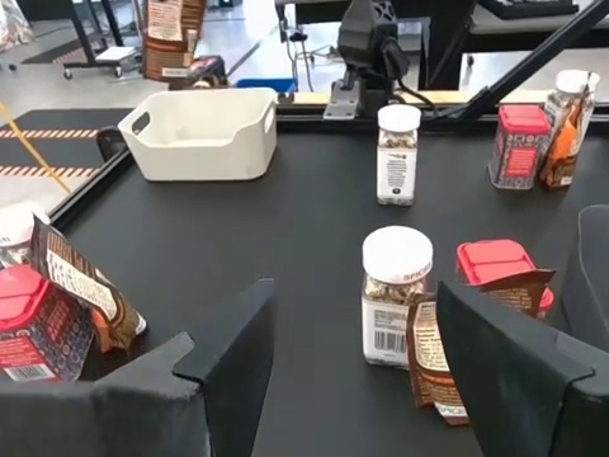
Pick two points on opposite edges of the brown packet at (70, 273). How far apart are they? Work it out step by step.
Physical size ≈ 11.8 cm
Edges: (33, 228), (130, 344)
Size in the image = √((130 − 33)² + (344 − 228)²) = 151 px
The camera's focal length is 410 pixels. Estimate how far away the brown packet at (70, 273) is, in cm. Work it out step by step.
Distance from the camera = focal length × physical size ÷ size in the image = 410 × 11.8 ÷ 151 = 32.0 cm
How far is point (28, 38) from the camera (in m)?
5.329
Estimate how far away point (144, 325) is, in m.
0.360
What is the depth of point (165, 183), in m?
0.570
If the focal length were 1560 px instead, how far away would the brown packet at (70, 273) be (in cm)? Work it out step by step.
Distance from the camera = focal length × physical size ÷ size in the image = 1560 × 11.8 ÷ 151 = 121.9 cm
